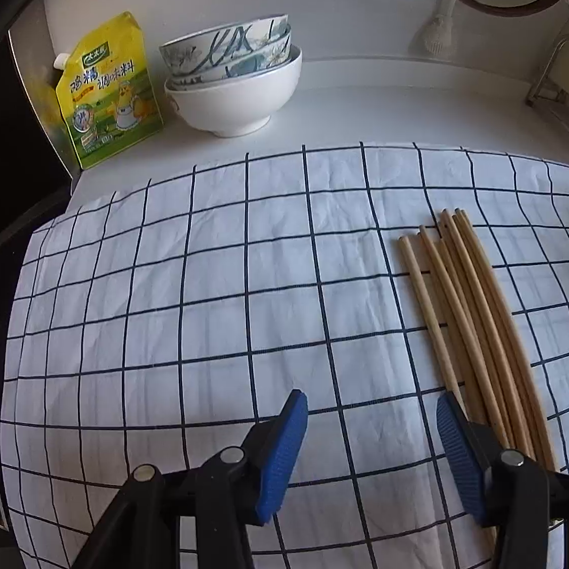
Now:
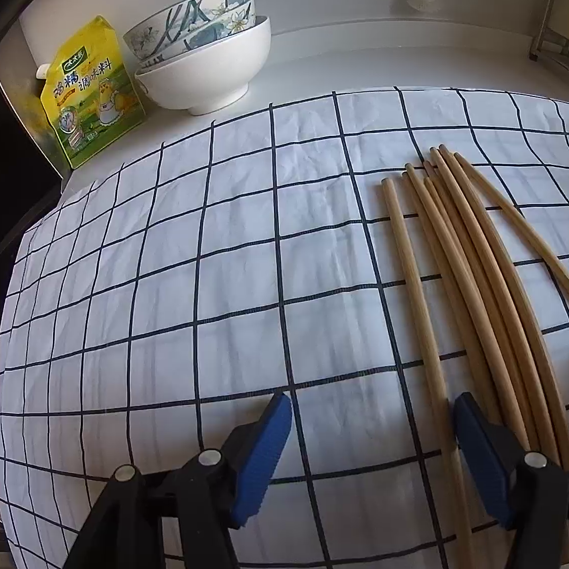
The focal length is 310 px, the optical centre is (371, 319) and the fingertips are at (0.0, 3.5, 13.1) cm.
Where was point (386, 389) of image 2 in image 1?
[411, 409]
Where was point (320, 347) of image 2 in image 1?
[361, 378]
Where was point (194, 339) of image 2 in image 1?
[250, 367]
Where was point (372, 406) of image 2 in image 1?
[401, 422]
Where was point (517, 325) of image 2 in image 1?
[502, 363]
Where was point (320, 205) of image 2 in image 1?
[353, 256]
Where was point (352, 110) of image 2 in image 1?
[377, 165]
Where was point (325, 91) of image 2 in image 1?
[352, 140]
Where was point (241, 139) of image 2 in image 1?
[276, 178]
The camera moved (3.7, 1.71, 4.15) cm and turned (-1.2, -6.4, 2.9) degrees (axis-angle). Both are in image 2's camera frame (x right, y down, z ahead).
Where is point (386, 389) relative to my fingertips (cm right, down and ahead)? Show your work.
Match in image 1: (411, 409)
Lens distortion: small
Without the rotation = (411, 409) rotated by (1.2, 6.4, -2.9) degrees = (451, 401)
Parallax in x = 451 − 386 = 65 px
Pixels from centre = 451 − 371 = 80 px
Depth = (focal length × move right − pixels from centre × move ahead) ÷ parallax = (310 × 3.7 − 80 × 4.15) ÷ 65 = (1147 − 332) ÷ 65 = 815 ÷ 65 = 12.5 cm
Right of the camera = (x − centre x) × depth ÷ focal length = (386 − 371) × 12.5 ÷ 310 = 0.6 cm
Down from the camera = (y − centre y) × depth ÷ focal length = (389 − 319) × 12.5 ÷ 310 = 2.8 cm
From the fingertips = (right, down, depth) − fingertips = (0.6, 2.8, 12.5) − (0.0, 3.5, 13.1) = (0.6, -0.7, -0.6) cm
Between the fingers? yes
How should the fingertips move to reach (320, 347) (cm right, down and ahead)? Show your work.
Match in image 1: (361, 378)
Lens distortion: small
Without the rotation = (361, 378) rotated by (1.2, 6.4, -2.9) degrees = (398, 371)
Parallax in x = 398 − 320 = 78 px
Pixels from centre = 398 − 371 = 27 px
Depth = (focal length × move right − pixels from centre × move ahead) ÷ parallax = (310 × 3.7 − 27 × 4.15) ÷ 78 = (1147 − 112.05) ÷ 78 = 1034.95 ÷ 78 = 13.3 cm
Right of the camera = (x − centre x) × depth ÷ focal length = (320 − 371) × 13.3 ÷ 310 = -2.2 cm
Down from the camera = (y − centre y) × depth ÷ focal length = (347 − 319) × 13.3 ÷ 310 = 1.2 cm
From the fingertips = (right, down, depth) − fingertips = (-2.2, 1.2, 13.3) − (0.0, 3.5, 13.1) = (-2.2, -2.3, 0.2) cm
Between the fingers? no
